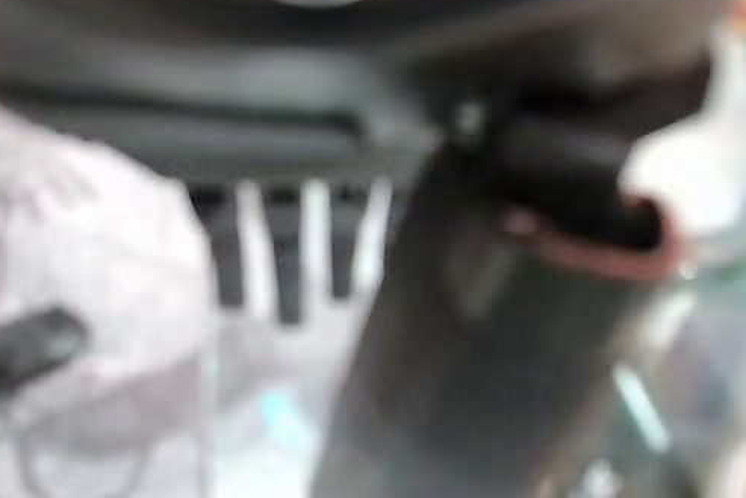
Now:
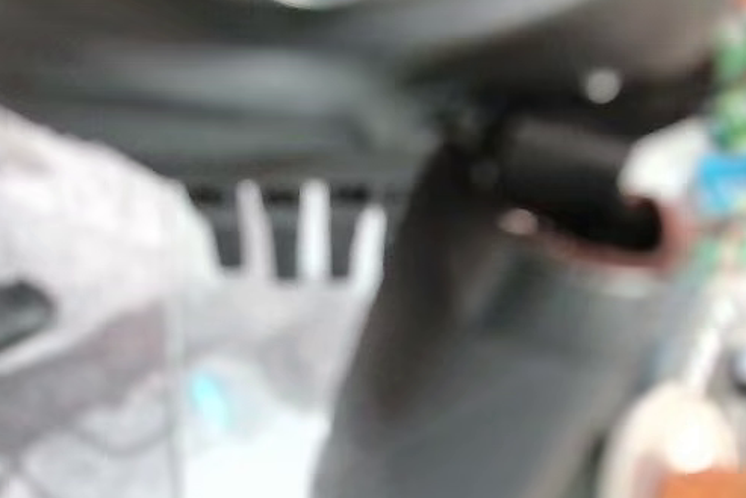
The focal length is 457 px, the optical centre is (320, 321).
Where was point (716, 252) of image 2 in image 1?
out of view
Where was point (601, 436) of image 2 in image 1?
[695, 489]
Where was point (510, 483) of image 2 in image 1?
on the gripper
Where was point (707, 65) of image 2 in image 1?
on the gripper
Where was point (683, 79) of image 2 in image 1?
on the gripper
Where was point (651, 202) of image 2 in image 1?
on the gripper
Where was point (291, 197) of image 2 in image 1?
on the gripper
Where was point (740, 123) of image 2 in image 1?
out of view
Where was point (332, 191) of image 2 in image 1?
on the gripper
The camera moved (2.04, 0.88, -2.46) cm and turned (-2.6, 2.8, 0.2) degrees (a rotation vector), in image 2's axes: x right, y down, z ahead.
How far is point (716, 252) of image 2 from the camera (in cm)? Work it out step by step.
Match in image 1: out of view, so can't triangulate
Depth ≈ 45.0 cm
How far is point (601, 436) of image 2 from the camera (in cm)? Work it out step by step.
Match in image 1: (695, 489)
Lens distortion: small
Without the rotation = (695, 489) rotated by (2.6, -2.8, -0.2) degrees = (654, 459)
Parallax in x = 654 - 601 = 53 px
Pixels from centre = 654 - 320 = 334 px
Depth = (focal length × move right - pixels from centre × move ahead) / parallax = (457 × 2.04 - 334 × (-2.46)) / 53 = (932.28 - (-821.64)) / 53 = 1753.92 / 53 = 33.1 cm
